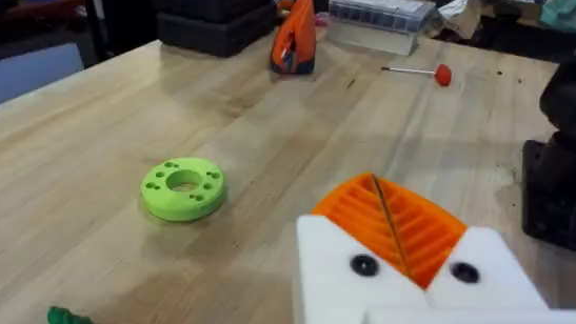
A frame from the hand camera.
[request] I want to know how far the surface at x=310, y=16 is from the camera.
A) 70.3 centimetres
B) 36.1 centimetres
C) 137.1 centimetres
D) 267.2 centimetres
[reply] A) 70.3 centimetres
[request] Is the surface at x=176, y=190 further away from the camera than the surface at x=97, y=78?
A) No
B) Yes
[reply] A) No
[request] How far does the surface at x=275, y=229 lie from the point of view of this shot?
A) 20.8 centimetres
B) 38.8 centimetres
[reply] B) 38.8 centimetres
[request] In three-dimensional space, how far apart are the surface at x=252, y=191 and the surface at x=310, y=16?
A) 22.4 centimetres
B) 41.0 centimetres
C) 12.2 centimetres
[reply] B) 41.0 centimetres
[request] How far from the surface at x=176, y=190 is the surface at x=487, y=317?
A) 19.3 centimetres
B) 37.3 centimetres
[reply] B) 37.3 centimetres
[request] Find the distance between the surface at x=487, y=317 and the camera.
A) 2.5 centimetres
B) 8.8 centimetres
C) 4.7 centimetres
D) 16.3 centimetres
[reply] B) 8.8 centimetres
[request] how far between the surface at x=97, y=78 and the surface at x=429, y=266
A) 41.5 centimetres
B) 65.9 centimetres
C) 26.2 centimetres
D) 16.5 centimetres
[reply] B) 65.9 centimetres
